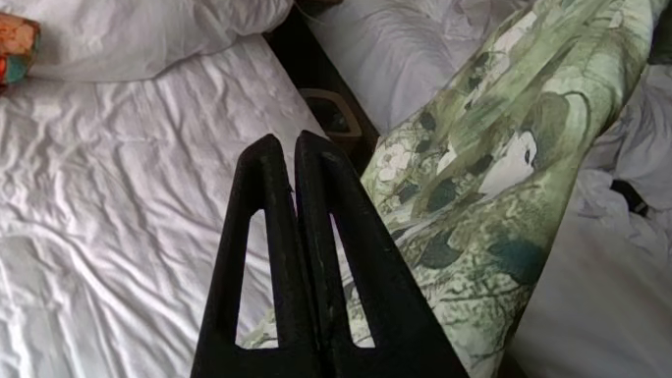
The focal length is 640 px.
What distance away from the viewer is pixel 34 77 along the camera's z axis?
1.062m

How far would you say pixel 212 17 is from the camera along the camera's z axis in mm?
1245

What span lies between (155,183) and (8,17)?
367 millimetres

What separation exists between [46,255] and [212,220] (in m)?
0.275

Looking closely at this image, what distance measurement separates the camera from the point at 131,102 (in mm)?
1131

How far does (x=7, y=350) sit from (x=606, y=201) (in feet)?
4.410

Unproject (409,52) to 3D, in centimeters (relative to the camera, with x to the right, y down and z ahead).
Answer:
(19.8, -39.2, 185.8)

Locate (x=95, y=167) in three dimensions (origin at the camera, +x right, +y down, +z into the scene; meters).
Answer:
(-0.393, -0.036, 0.982)

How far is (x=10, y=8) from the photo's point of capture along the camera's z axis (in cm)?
98.7

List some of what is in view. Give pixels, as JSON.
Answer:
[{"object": "hanging shirt", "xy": [535, 116]}]

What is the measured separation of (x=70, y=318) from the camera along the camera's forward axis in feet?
2.547

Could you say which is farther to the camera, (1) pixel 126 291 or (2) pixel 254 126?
(2) pixel 254 126

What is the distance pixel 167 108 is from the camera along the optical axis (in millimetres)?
1160

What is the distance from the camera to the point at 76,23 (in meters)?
1.040

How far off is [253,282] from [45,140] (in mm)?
416

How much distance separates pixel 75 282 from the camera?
0.819 metres

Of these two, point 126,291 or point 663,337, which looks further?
point 663,337

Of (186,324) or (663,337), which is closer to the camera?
(186,324)
